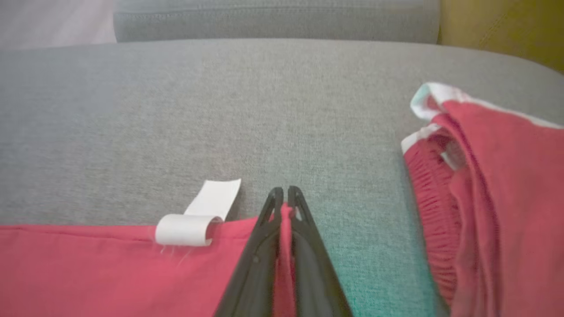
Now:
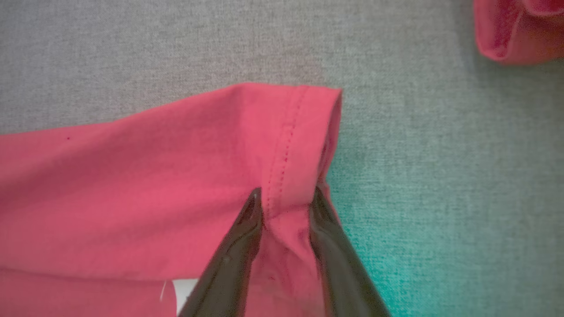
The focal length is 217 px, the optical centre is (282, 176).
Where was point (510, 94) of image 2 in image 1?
out of view
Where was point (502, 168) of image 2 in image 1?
out of view
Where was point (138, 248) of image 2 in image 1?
out of view
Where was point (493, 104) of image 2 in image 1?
out of view
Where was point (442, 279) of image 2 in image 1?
out of view
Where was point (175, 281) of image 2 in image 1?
out of view
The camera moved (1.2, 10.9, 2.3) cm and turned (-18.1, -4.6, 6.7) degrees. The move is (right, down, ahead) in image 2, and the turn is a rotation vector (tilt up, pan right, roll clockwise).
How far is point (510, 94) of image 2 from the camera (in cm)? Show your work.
Match in image 1: out of view, so can't triangulate
Estimated depth ≈ 9.0 cm
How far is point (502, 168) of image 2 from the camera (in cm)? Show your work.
Match in image 1: out of view, so can't triangulate
Estimated depth ≈ 8.9 cm
